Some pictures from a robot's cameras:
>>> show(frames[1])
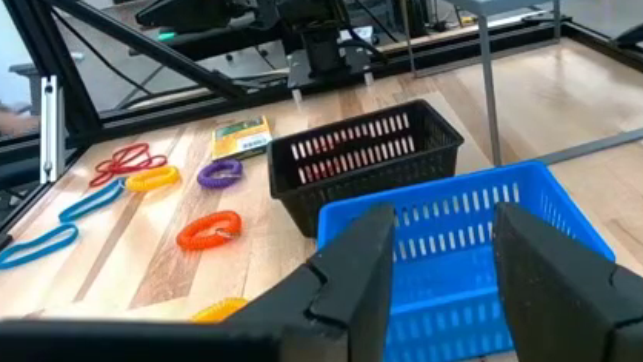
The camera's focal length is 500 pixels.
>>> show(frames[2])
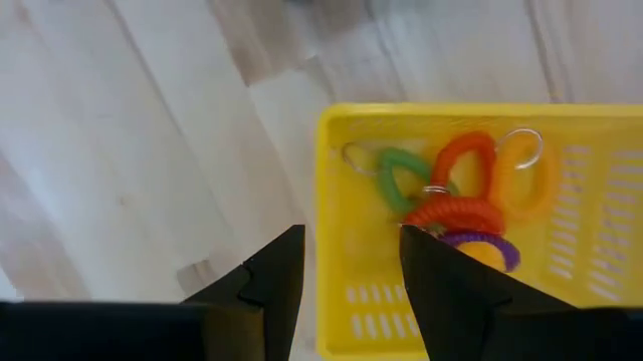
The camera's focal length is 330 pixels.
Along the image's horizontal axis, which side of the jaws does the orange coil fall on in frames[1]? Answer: Left.
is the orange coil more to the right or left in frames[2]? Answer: Right.
